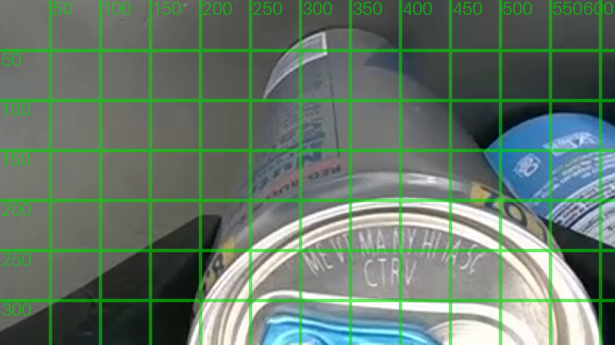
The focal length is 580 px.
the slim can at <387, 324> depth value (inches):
2.7
